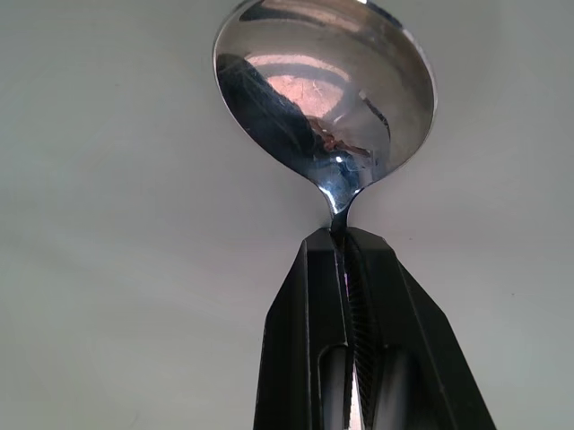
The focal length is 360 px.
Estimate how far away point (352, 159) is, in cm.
8.9
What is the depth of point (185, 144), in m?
0.092
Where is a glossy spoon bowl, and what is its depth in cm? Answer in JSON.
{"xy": [326, 81], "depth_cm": 8.3}
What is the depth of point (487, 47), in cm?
7.8
